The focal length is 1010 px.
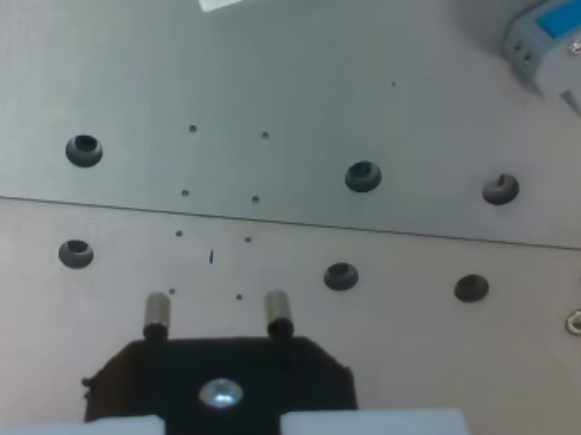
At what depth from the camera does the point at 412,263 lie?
1.772 feet

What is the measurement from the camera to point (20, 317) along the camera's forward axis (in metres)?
0.539

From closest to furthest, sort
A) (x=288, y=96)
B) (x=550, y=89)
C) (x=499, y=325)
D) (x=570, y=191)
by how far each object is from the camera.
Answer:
(x=550, y=89)
(x=288, y=96)
(x=570, y=191)
(x=499, y=325)

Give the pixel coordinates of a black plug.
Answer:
[220, 378]

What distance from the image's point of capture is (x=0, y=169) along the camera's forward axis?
0.494 metres

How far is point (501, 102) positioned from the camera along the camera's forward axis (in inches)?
19.56

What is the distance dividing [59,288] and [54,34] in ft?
0.470

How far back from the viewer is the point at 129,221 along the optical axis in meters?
0.515

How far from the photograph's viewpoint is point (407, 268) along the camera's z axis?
54.1 centimetres

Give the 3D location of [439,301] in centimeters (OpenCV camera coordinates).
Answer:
(7.9, 4.5, 55.3)

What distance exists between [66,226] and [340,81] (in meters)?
0.159

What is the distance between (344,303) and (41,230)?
16.6cm

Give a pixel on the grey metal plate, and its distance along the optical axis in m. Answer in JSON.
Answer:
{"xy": [161, 74], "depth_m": 0.475}

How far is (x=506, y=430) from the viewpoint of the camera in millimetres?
601

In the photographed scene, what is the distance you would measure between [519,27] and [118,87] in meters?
0.188

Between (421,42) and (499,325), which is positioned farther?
(499,325)

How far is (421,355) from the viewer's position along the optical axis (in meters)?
0.570

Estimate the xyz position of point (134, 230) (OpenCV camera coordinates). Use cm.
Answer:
(-8.0, 0.6, 51.7)

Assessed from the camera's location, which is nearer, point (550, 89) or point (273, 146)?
point (550, 89)
